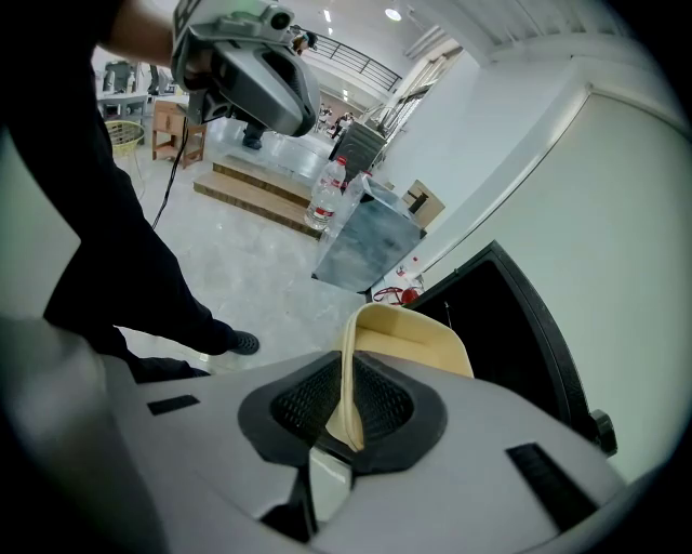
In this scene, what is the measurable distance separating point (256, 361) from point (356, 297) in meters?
0.965

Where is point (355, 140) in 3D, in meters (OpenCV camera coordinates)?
(0.103, -1.608, 1.699)

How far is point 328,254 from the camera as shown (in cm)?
118.7

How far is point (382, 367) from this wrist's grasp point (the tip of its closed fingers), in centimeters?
3.4

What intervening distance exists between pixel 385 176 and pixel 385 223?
1.536m

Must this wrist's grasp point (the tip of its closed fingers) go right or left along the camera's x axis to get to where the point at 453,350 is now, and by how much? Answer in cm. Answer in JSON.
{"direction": "right", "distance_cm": 13.5}

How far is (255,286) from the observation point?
107.5cm

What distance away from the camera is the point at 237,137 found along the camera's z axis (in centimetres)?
187.4

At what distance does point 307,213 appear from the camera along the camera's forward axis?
5.172ft

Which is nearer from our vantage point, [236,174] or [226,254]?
[226,254]

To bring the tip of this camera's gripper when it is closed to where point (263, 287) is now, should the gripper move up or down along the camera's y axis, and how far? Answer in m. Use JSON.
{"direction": "down", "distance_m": 0.064}

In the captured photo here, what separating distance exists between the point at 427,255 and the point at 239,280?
1.400m

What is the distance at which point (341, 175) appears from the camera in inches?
64.45

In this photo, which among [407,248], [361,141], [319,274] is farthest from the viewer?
[361,141]

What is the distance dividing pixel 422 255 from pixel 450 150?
967 millimetres

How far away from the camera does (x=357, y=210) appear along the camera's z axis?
932 mm

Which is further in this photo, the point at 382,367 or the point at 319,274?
the point at 319,274

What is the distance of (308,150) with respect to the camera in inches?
97.69

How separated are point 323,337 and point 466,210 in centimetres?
130.5

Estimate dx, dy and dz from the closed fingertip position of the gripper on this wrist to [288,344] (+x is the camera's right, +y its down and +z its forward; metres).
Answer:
(-0.366, 0.416, 0.853)

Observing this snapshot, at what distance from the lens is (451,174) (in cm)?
101.8

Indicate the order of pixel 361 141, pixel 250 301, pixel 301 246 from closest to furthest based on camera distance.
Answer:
1. pixel 250 301
2. pixel 301 246
3. pixel 361 141

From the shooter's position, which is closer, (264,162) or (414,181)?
(414,181)

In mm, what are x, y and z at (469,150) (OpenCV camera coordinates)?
(919, -898, 886)

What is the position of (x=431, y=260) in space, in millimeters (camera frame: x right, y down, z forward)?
(681, -86, 1223)

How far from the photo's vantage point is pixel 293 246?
1.483m

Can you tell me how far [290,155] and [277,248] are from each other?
1723 millimetres
